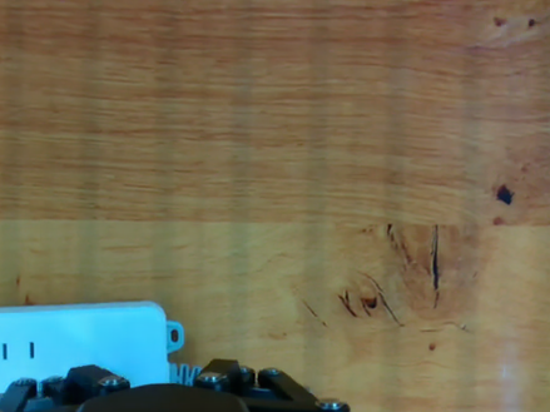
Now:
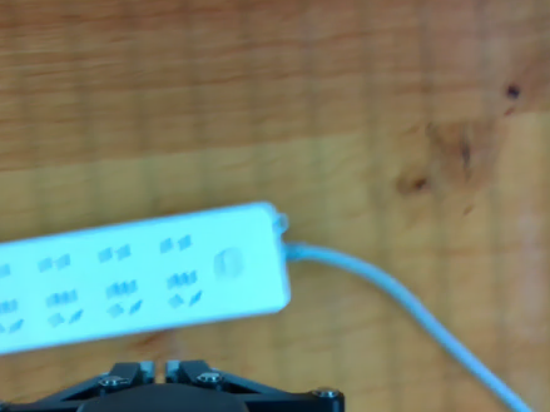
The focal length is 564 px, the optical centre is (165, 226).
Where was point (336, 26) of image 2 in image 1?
[280, 83]
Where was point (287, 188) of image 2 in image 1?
[196, 285]
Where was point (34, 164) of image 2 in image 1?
out of view
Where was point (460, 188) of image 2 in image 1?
[425, 315]
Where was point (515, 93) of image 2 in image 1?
[507, 198]
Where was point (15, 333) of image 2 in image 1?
out of view
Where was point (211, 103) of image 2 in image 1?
[107, 159]
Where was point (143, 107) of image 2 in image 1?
[16, 152]
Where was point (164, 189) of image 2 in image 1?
[30, 266]
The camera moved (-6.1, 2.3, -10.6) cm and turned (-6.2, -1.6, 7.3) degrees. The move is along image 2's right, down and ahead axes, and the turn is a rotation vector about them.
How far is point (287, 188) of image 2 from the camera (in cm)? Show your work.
Match in image 1: (196, 285)
Lens distortion: small
Without the rotation = (196, 285) rotated by (6.2, 1.6, -7.3) degrees = (215, 219)
Shift in x = 215 - 287 = -72 px
Pixels from centre = 215 - 165 = 50 px
Depth = (focal length × move right - pixels from centre × move ahead) / shift = (564 × (-6.1) - 50 × (-10.6)) / (-72) = (-3440.4 - (-530)) / (-72) = -2910.4 / (-72) = 40.4 cm
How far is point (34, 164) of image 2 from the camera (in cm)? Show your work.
Match in image 1: out of view, so can't triangulate
Estimated depth ≈ 40.9 cm
